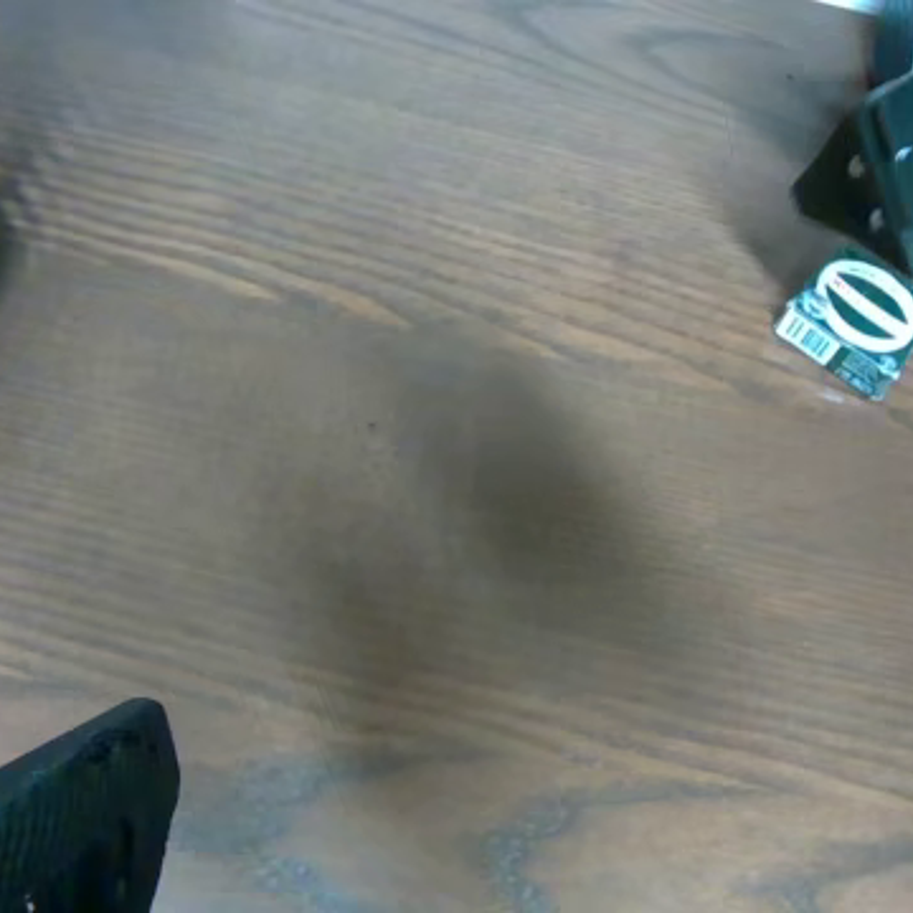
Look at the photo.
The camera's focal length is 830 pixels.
- How far forward must the end effector still travel before its fingertips draw level with the small barcode at pixel (x=795, y=330) in inches? Leave out the unit.
= 13.4
- The small barcode at pixel (x=795, y=330), left of the hand or right of it?
= right
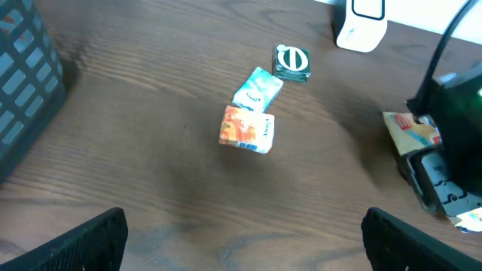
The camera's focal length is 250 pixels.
- How far forward must the end effector still travel before its fingertips draw level with the small barcode at pixel (x=251, y=147) in inches? Leave out the unit.
= 9.2
- The small barcode at pixel (x=251, y=147), left of the hand or right of it?
= right
